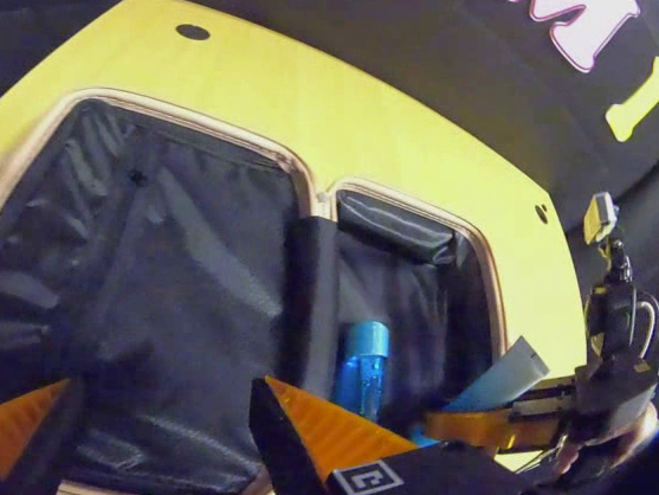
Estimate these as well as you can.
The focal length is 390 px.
in the picture how much farther away the yellow table at pixel (245, 79) is than the blue bottle at pixel (363, 370)
(Unit: mm)
Answer: 170 mm
Quick one: the suitcase at pixel (186, 122) or pixel (317, 39), which is farther out from the camera?
Answer: pixel (317, 39)
Is pixel (96, 160) or pixel (402, 59) the nearer one?
Answer: pixel (96, 160)
Is pixel (488, 227) or pixel (96, 317) the nearer one?
Answer: pixel (96, 317)
